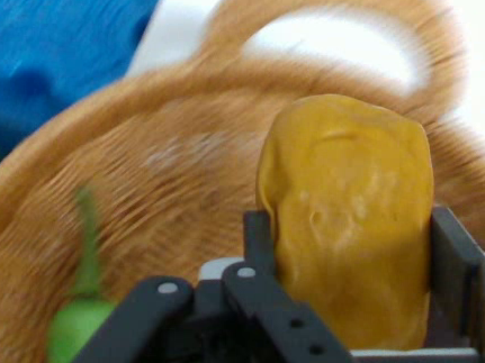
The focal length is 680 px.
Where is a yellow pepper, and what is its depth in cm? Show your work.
Position in the image: (346, 168)
Edge pixels: (271, 218), (427, 225)
Apparent size = sqrt((427 - 271)^2 + (225 - 218)^2) = 156 px
Physical size: about 4.1 cm
Depth = focal length * physical size / apparent size = 680 * 4.1 / 156 = 17.9 cm
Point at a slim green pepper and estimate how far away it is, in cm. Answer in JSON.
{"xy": [73, 325], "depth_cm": 29.8}
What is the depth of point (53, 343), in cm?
30.3
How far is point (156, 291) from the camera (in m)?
0.138
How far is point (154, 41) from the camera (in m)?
0.388
